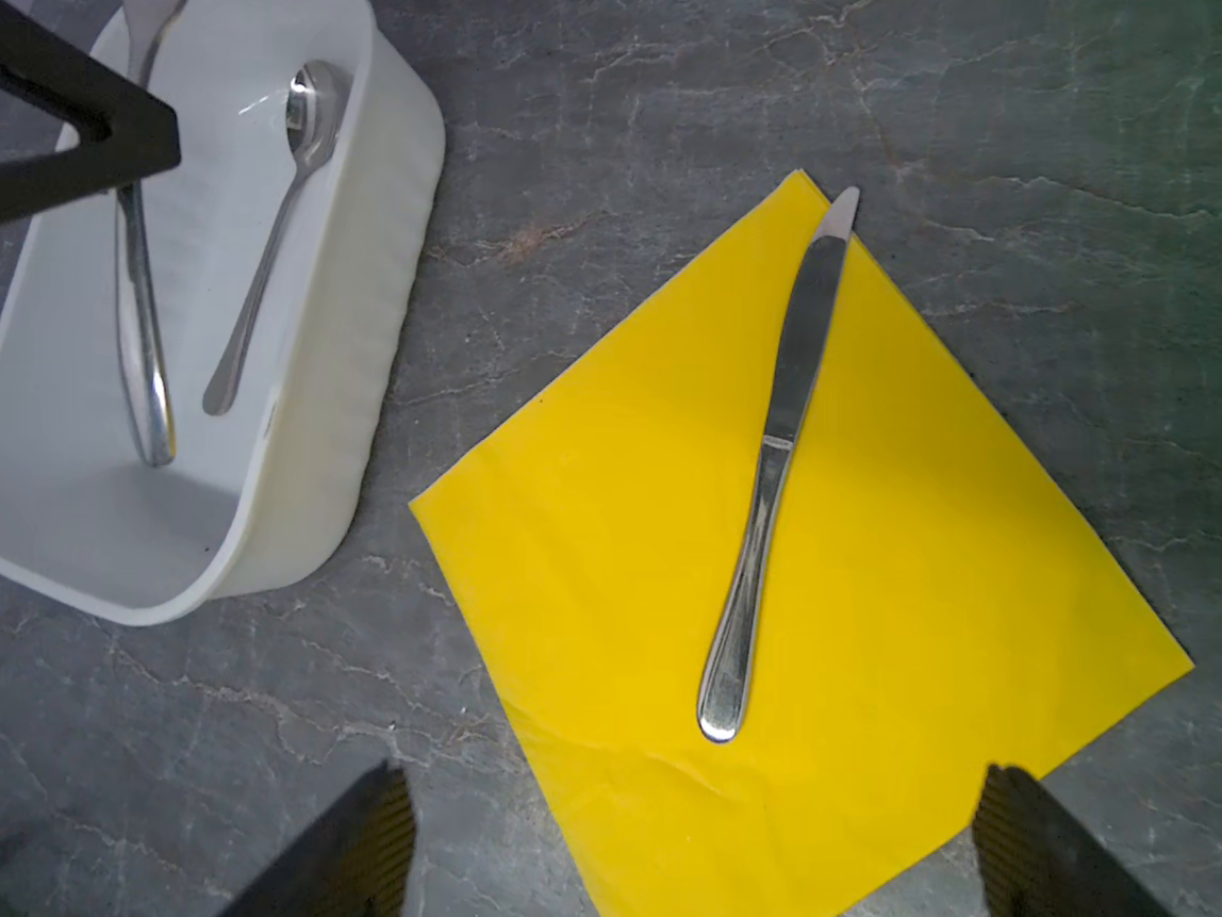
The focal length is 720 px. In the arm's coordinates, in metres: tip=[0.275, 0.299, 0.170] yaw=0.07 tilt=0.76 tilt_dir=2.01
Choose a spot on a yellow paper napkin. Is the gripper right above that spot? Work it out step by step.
Yellow paper napkin: pixel (876, 670)
Spot straight below the gripper: (835, 671)
Error right in the image ~ 0.013 m
Error up in the image ~ 0.001 m
Image right, in the arm's axes = (cos(yaw), sin(yaw)) = (cos(0.07), sin(0.07)) = (0.998, 0.070)
Image up, in the arm's axes = (-sin(yaw), cos(yaw)) = (-0.070, 0.998)
Move = error right * image right + error up * image up = 0.013 * (0.998, 0.070) + 0.001 * (-0.070, 0.998) = (0.013, 0.002) m
Goal = tip + move = (0.275, 0.299) + (0.013, 0.002) = (0.288, 0.301) m
Length of the move = sqrt(0.013**2 + 0.002**2) = 0.013 m
Lined up (within 0.02 m)? 0.013 < 0.02, so yes
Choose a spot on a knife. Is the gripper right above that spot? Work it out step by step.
Knife: pixel (775, 470)
Spot straight below the gripper: (835, 671)
Error right in the image ~ -0.018 m
Error up in the image ~ 0.063 m
Image right, in the arm's axes = (cos(yaw), sin(yaw)) = (cos(0.07), sin(0.07)) = (0.998, 0.070)
Image up, in the arm's axes = (-sin(yaw), cos(yaw)) = (-0.070, 0.998)
Move = error right * image right + error up * image up = -0.018 * (0.998, 0.070) + 0.063 * (-0.070, 0.998) = (-0.022, 0.062) m
Goal = tip + move = (0.275, 0.299) + (-0.022, 0.062) = (0.253, 0.361) m
Length of the move = sqrt((-0.022)**2 + 0.062**2) = 0.066 m
Lined up (within 0.02 m)? 0.066 >= 0.02, so no
